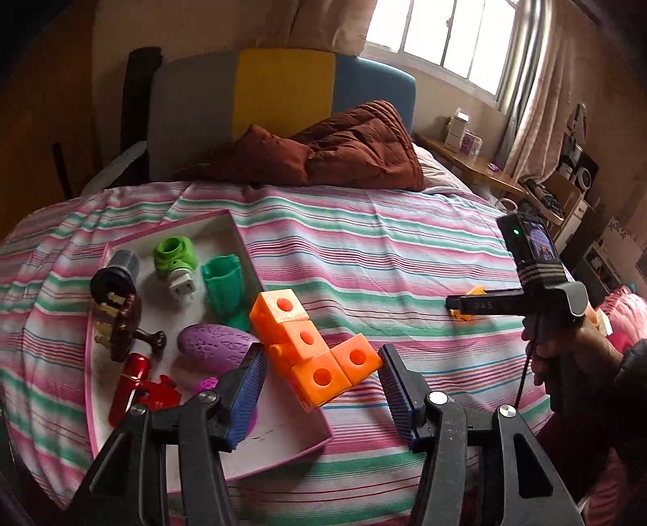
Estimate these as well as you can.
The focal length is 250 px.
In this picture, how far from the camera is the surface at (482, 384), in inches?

8.6 in

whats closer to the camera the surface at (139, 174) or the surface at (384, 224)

the surface at (384, 224)

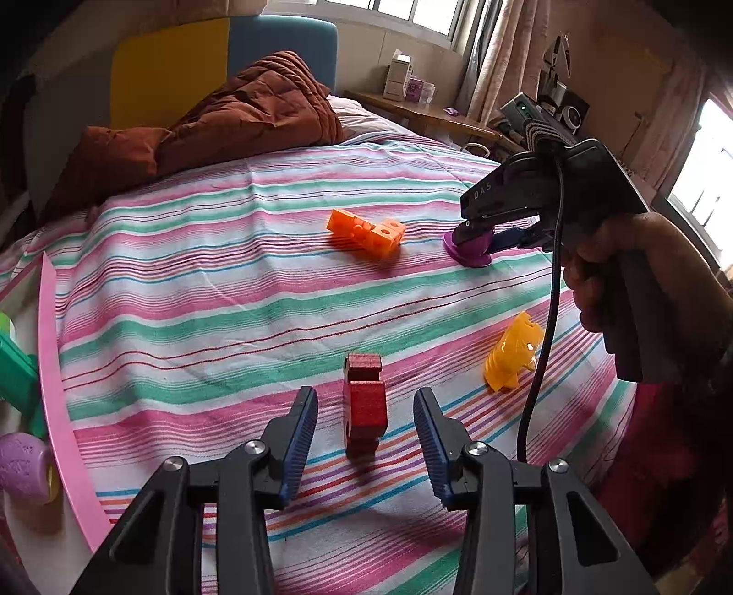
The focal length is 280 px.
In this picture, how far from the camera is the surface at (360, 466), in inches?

4.8 in

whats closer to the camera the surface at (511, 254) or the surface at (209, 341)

the surface at (209, 341)

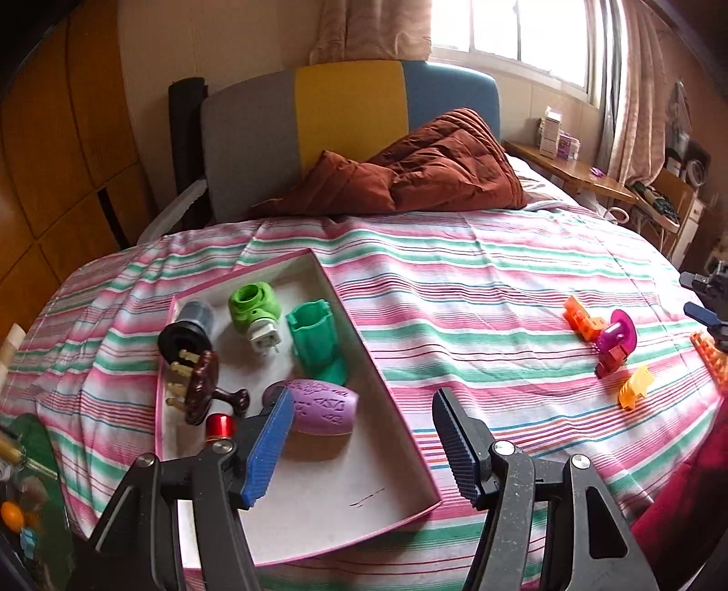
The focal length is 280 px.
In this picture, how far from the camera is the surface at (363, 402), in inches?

8.6 in

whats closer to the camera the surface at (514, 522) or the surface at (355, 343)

the surface at (514, 522)

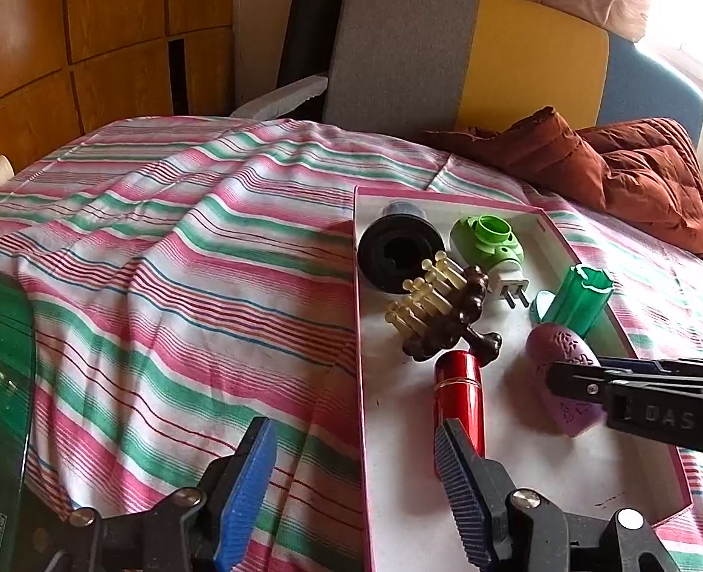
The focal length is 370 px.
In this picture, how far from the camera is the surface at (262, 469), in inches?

3.8 in

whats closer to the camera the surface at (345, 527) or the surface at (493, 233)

the surface at (345, 527)

